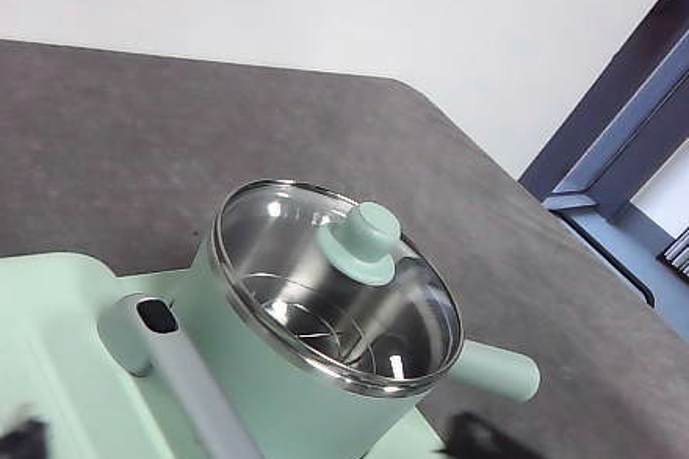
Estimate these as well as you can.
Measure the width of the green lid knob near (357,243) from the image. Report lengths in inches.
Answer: That'd be about 1.6 inches.
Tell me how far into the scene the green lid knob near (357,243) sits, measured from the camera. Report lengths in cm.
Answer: It's 37.4 centimetres away.
